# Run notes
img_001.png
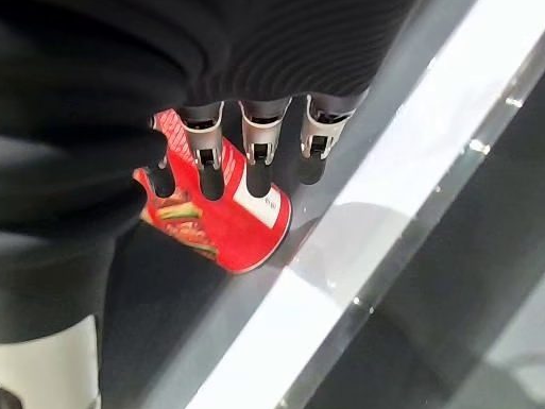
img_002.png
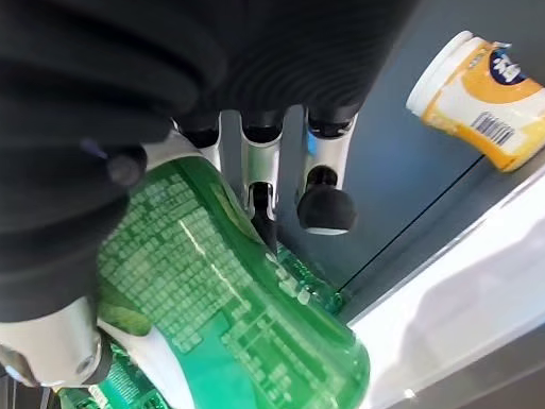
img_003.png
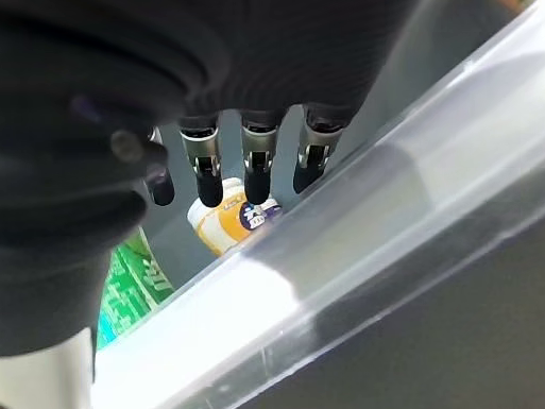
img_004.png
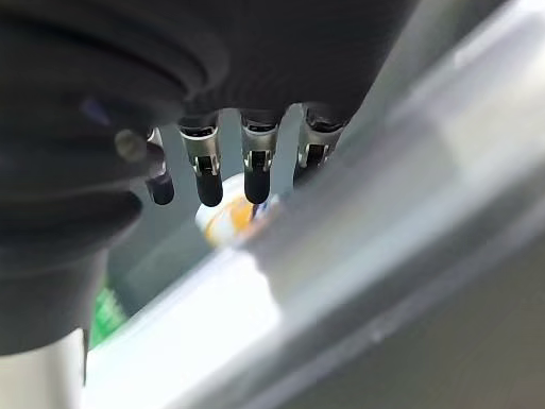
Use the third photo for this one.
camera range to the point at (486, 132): 10.7 centimetres.
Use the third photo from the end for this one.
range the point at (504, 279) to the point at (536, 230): 2.1 centimetres.
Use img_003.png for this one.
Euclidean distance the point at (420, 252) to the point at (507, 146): 3.8 centimetres.
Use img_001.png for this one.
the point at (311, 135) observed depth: 13.7 centimetres.
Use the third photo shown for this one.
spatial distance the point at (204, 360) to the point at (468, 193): 10.3 centimetres.
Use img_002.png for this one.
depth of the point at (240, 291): 9.0 centimetres.
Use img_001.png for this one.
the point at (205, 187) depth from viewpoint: 15.9 centimetres.
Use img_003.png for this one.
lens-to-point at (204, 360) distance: 11.7 centimetres.
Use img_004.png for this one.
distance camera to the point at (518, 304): 15.8 centimetres.
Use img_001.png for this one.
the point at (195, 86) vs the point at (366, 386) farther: The point at (366, 386).
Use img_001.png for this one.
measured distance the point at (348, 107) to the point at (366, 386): 15.4 centimetres.
